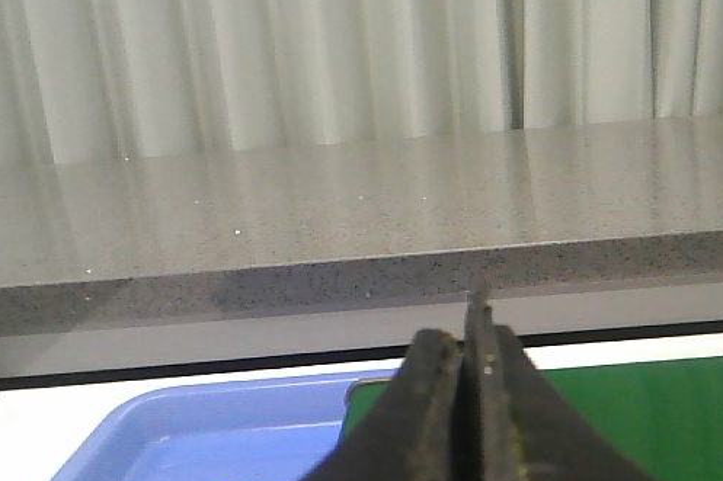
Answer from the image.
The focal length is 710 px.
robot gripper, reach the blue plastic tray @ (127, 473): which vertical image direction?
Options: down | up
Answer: down
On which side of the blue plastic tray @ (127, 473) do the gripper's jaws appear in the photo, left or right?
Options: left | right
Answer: right
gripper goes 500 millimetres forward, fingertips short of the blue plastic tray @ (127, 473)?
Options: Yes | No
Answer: No
